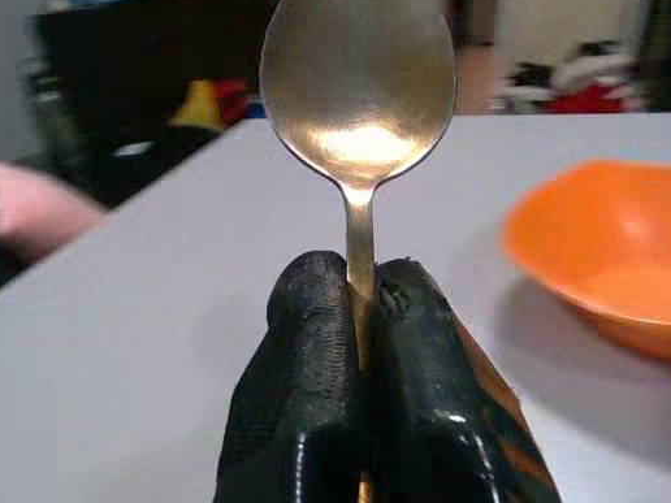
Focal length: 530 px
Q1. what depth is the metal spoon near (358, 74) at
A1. 11 centimetres

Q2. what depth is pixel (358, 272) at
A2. 10 centimetres

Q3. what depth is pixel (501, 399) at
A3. 7 centimetres

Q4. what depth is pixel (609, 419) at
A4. 27 centimetres

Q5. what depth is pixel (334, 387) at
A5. 6 centimetres

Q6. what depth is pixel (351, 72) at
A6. 11 centimetres

